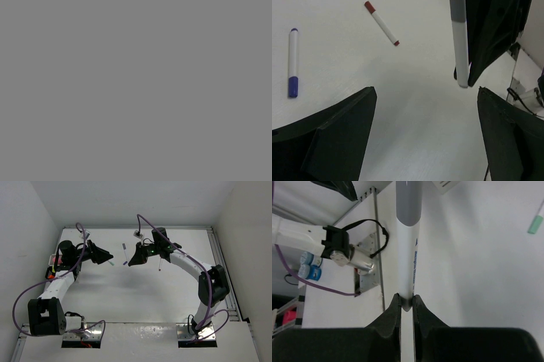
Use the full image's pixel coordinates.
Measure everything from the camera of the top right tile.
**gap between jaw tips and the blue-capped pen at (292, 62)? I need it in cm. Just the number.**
30.5

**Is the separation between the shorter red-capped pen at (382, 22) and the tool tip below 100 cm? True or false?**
True.

